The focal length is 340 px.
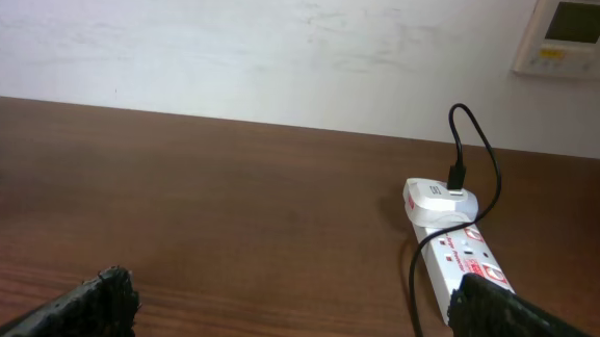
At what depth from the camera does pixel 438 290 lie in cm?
30.6

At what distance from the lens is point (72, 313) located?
7.0cm

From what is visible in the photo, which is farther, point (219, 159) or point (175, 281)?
point (219, 159)

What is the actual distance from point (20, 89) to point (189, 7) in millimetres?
374

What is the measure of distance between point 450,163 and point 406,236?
229 millimetres

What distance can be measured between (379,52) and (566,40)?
0.935ft

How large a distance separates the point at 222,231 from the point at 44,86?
51.5 centimetres

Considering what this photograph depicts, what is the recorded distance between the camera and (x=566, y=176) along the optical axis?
554 mm

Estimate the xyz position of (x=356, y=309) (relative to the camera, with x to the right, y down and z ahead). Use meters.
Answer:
(0.049, 0.122, 0.294)

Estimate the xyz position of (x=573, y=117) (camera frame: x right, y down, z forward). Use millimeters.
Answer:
(485, -91, 594)

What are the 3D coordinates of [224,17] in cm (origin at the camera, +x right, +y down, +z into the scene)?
(-12.3, -24.6, 54.2)

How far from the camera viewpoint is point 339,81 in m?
0.58

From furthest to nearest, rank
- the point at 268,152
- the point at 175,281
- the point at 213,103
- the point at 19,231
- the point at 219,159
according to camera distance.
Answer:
the point at 213,103 > the point at 268,152 > the point at 219,159 > the point at 19,231 > the point at 175,281

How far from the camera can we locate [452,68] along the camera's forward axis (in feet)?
1.85

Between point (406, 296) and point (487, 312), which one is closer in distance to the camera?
point (487, 312)

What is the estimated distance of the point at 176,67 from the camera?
58.6cm

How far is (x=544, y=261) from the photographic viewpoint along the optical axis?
0.37 meters

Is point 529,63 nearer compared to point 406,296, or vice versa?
point 406,296

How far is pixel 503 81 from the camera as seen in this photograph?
569mm

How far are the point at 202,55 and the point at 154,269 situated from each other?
1.285 ft

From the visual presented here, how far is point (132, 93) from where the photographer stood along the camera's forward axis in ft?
2.01

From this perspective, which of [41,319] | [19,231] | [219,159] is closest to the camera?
[41,319]

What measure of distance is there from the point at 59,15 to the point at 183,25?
21.0 cm
